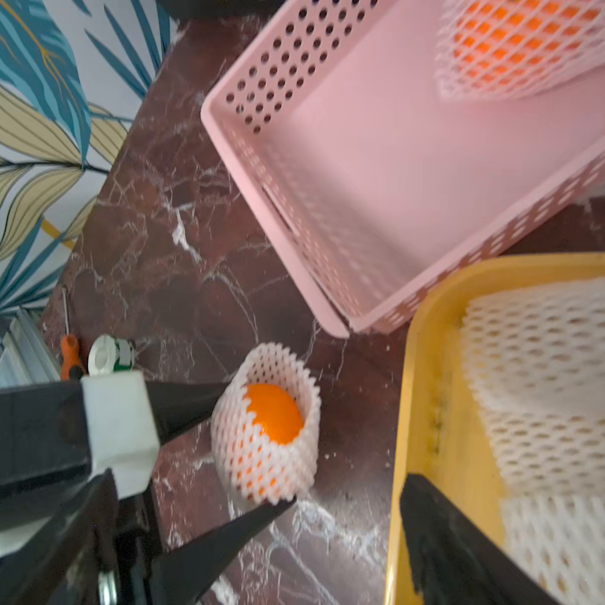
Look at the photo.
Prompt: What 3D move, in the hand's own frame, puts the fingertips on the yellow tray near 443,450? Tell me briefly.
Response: Go 12.5 cm right, 9.9 cm down and 9.9 cm forward.

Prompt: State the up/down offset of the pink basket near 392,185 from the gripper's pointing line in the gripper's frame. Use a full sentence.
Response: In the gripper frame, the vertical correction needed to align with the pink basket is 3.9 cm up.

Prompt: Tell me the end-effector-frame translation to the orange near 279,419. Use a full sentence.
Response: The gripper should go 1.1 cm right, 4.2 cm down and 6.8 cm forward.

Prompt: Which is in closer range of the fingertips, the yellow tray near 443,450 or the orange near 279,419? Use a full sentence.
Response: Relative to the fingertips, the closer of the yellow tray and the orange near 279,419 is the orange.

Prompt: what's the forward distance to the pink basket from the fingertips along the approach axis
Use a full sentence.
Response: Looking down the gripper's axis, the fingertips are behind the pink basket by 23.5 cm.

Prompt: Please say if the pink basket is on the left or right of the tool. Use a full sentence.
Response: To reach the pink basket, the hand has to go right.

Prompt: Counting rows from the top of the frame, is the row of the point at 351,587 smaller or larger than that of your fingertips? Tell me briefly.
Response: The row number is larger for the point at 351,587.

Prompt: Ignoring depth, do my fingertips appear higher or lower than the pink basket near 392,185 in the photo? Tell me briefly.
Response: The fingertips are lower in the photo.

